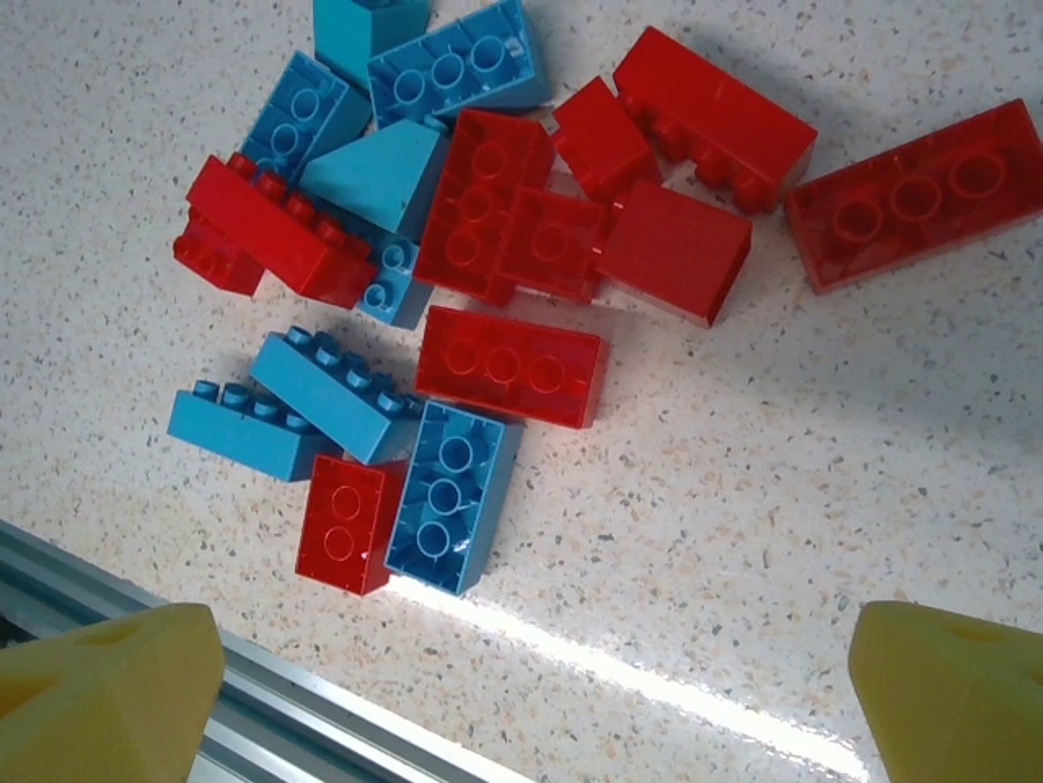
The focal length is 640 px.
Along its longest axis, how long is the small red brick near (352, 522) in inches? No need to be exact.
2 inches

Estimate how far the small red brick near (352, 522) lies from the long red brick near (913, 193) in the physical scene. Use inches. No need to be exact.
8 inches

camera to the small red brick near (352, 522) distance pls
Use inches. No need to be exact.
9 inches

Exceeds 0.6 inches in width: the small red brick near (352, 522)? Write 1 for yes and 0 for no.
1

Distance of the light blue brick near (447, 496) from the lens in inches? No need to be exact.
9 inches

